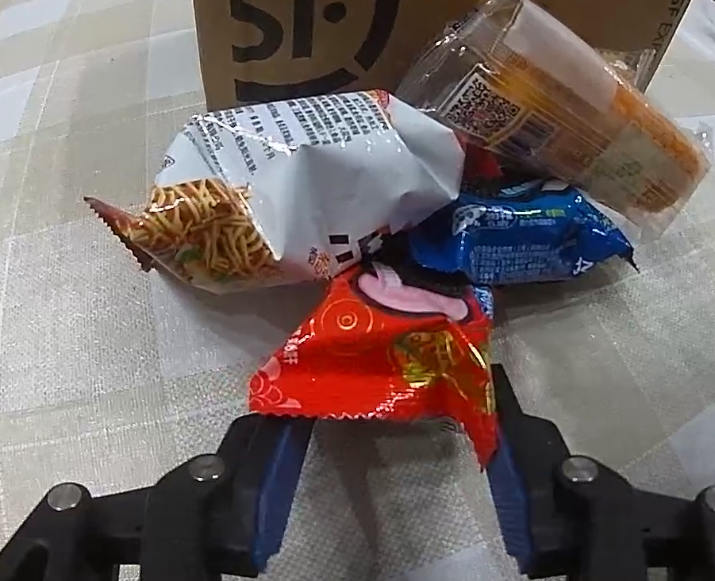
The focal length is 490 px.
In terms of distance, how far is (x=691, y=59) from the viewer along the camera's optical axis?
37.8 centimetres

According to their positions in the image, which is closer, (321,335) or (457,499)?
(321,335)

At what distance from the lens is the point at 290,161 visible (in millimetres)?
122

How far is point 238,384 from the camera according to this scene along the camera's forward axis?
0.552 ft

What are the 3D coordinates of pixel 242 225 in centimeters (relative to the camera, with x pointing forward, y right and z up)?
(11.8, -2.8, 1.6)

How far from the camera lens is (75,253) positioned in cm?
20.1

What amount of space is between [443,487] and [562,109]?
0.417 feet

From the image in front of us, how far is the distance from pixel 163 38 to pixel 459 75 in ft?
0.963

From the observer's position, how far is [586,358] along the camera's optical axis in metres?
0.175

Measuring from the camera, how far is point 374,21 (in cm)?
15.8

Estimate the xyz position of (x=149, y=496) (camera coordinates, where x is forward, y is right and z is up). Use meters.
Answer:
(0.074, -0.036, -0.036)

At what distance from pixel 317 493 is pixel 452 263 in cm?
8.4

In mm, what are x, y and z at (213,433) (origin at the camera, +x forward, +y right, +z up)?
(158, -50, -49)

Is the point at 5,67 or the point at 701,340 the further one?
the point at 5,67

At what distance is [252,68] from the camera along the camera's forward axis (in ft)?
0.535

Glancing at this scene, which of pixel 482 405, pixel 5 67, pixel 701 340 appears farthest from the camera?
pixel 5 67

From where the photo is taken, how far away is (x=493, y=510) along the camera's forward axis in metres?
0.146

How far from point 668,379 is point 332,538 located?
14.3 centimetres

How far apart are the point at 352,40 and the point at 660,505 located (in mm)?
170

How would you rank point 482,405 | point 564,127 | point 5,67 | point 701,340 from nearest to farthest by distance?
1. point 482,405
2. point 564,127
3. point 701,340
4. point 5,67

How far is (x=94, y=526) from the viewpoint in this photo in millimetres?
71

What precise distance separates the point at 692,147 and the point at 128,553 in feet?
0.695

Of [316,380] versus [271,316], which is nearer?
[316,380]
